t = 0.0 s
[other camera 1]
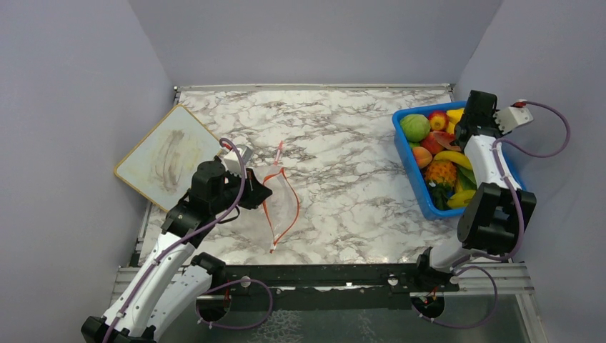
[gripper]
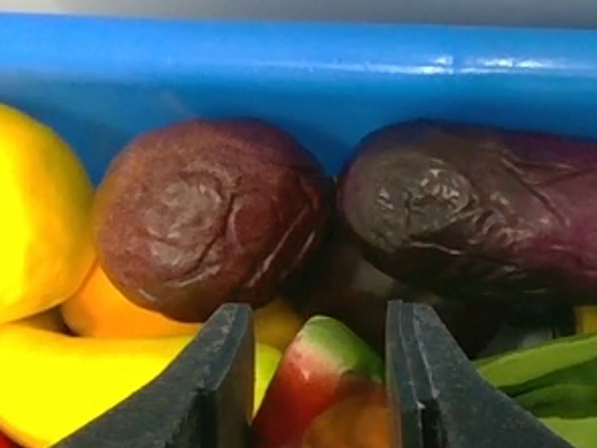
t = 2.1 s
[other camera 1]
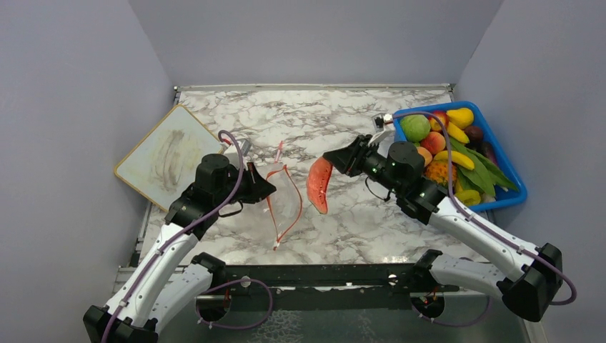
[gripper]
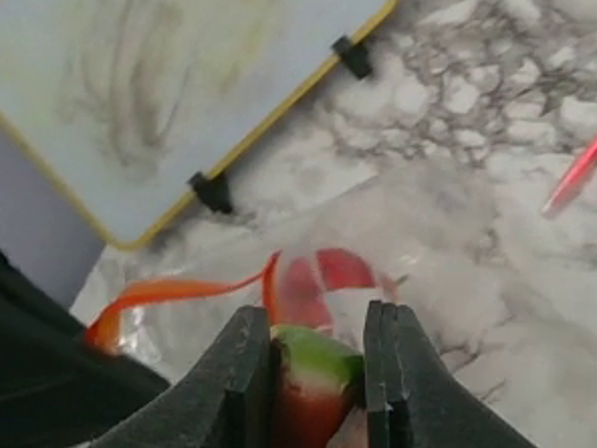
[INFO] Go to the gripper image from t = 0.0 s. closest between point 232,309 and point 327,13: Point 232,309.
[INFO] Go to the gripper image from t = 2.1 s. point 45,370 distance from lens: 30.6 centimetres.
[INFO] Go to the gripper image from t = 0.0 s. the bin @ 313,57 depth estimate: 21.3 centimetres.
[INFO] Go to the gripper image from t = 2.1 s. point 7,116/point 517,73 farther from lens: Point 7,116.
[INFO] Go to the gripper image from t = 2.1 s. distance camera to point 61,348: 30.5 centimetres.
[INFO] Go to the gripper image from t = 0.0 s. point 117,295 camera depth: 26.3 centimetres.
